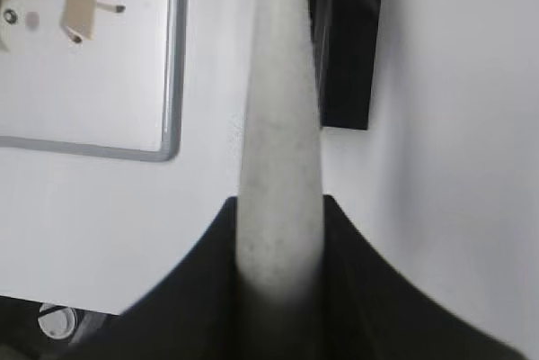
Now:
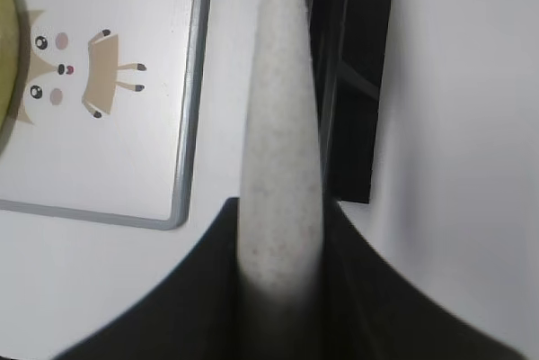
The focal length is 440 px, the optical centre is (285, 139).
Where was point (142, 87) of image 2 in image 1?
[123, 8]
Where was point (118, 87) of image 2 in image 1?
[97, 9]
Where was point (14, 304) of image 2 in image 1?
[4, 241]
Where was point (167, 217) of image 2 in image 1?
[157, 148]
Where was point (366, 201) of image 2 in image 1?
[365, 127]
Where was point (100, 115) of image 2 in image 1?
[79, 40]
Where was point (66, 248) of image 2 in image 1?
[53, 183]
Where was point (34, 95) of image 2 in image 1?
[9, 20]
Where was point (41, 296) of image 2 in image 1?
[31, 232]
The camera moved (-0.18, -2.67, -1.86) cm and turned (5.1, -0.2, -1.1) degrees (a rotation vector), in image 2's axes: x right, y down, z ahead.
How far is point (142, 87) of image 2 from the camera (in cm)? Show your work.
Match in image 1: (123, 8)
Lens distortion: small
Without the rotation = (123, 8) rotated by (-5.1, 0.2, 1.1) degrees = (130, 47)
Parallax in y = 47 − 87 = -40 px
Pixels from centre = 47 − 139 = -92 px
Depth = (focal length × move down − pixels from centre × move ahead) ÷ parallax = (440 × (-2.67) − (-92) × (-1.86)) ÷ (-40) = (-1174.8 − 171.12) ÷ (-40) = -1345.92 ÷ (-40) = 33.6 cm
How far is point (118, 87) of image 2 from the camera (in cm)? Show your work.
Match in image 1: (97, 9)
Lens distortion: small
Without the rotation = (97, 9) rotated by (-5.1, 0.2, 1.1) degrees = (105, 47)
Parallax in y = 47 − 87 = -40 px
Pixels from centre = 47 − 139 = -92 px
Depth = (focal length × move down − pixels from centre × move ahead) ÷ parallax = (440 × (-2.67) − (-92) × (-1.86)) ÷ (-40) = (-1174.8 − 171.12) ÷ (-40) = -1345.92 ÷ (-40) = 33.6 cm
